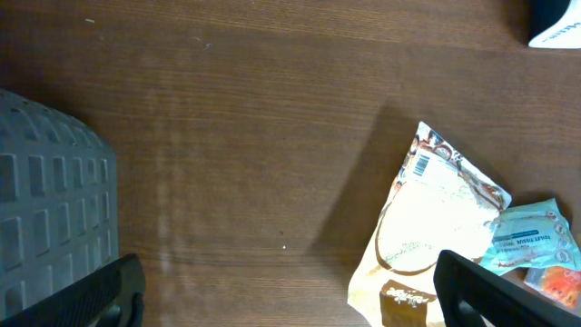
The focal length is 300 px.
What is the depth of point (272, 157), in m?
0.33
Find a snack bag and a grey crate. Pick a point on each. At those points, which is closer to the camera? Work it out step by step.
Snack bag: at (447, 203), depth ≈ 31.6 cm
Grey crate: at (59, 243), depth ≈ 21.0 cm
Depths: 21.0 < 31.6
Closer to the camera: grey crate
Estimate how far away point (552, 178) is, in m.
0.36
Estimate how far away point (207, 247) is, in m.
0.33
